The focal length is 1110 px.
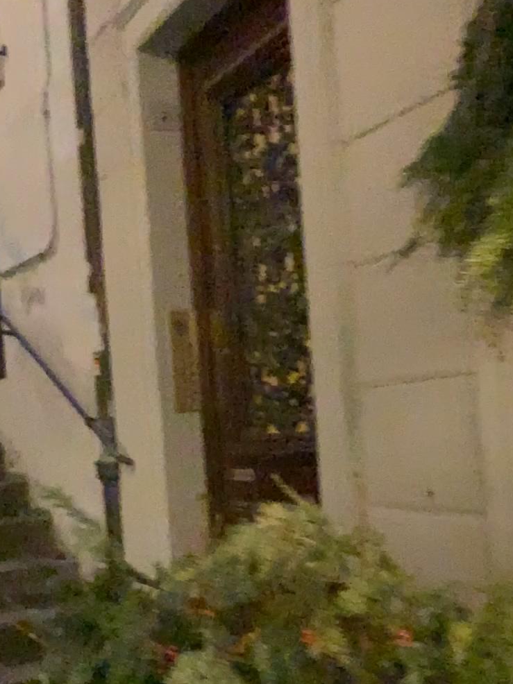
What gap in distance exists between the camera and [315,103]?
254 cm

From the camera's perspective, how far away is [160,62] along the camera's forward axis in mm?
3702

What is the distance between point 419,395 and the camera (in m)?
2.23

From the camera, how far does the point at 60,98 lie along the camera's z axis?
4165mm

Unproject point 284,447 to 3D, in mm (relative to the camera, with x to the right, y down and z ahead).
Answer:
(83, 311, 3272)

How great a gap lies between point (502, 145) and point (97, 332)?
2.56m

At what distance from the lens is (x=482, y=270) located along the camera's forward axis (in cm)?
166

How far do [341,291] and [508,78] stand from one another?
823 mm

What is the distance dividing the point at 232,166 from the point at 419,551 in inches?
59.5

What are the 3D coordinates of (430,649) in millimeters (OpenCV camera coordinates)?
(267, 472, 1683)

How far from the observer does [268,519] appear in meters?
1.64

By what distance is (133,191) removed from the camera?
3.78m

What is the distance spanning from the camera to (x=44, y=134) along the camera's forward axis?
451cm

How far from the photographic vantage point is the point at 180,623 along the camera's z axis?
1.61m

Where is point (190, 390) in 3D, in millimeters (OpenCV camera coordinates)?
(-212, 155, 3578)
